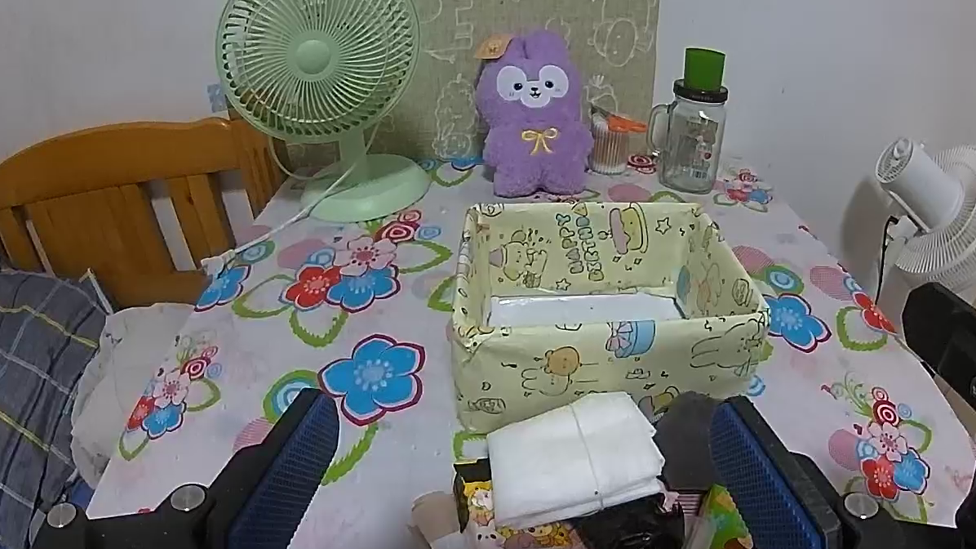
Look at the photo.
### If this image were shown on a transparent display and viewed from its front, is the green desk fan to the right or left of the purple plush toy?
Left.

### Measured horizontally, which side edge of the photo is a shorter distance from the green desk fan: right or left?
Left.

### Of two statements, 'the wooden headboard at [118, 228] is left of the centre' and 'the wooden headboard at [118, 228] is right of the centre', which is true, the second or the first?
The first.

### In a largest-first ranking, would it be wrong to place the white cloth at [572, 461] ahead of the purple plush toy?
Yes.

